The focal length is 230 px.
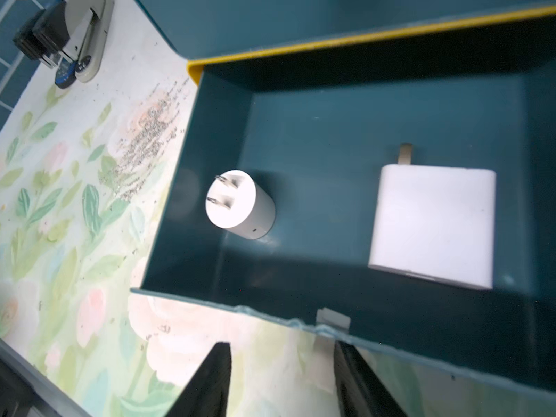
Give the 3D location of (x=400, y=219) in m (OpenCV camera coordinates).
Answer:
(0.056, 0.005, 0.108)

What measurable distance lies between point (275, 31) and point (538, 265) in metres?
0.156

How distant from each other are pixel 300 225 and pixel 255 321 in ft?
0.213

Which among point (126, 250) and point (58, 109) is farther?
point (58, 109)

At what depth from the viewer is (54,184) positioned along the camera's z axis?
27.8 centimetres

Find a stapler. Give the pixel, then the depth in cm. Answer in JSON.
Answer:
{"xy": [72, 35], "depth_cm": 31.8}

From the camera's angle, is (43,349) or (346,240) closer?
(346,240)

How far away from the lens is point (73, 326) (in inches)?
7.90

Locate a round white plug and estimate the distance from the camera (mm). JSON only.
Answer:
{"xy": [239, 205], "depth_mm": 135}

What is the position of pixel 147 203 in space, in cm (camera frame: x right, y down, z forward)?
(-12.3, -0.4, 21.8)

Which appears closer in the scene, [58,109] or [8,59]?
[58,109]

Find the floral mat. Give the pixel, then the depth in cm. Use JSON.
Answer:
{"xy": [47, 216], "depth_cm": 26.3}

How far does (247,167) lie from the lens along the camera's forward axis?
17.7cm

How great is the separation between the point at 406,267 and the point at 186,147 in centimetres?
13.3

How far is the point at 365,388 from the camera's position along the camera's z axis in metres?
0.066

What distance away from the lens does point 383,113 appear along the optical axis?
0.506 ft

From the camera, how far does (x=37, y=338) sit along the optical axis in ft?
0.691

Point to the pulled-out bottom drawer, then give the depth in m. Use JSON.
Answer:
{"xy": [220, 119], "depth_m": 0.161}

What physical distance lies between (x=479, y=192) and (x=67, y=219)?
348mm

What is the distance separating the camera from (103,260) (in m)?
0.214

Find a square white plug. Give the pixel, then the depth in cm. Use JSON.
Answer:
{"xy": [432, 223], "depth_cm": 10.4}

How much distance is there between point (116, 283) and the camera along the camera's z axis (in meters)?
0.200
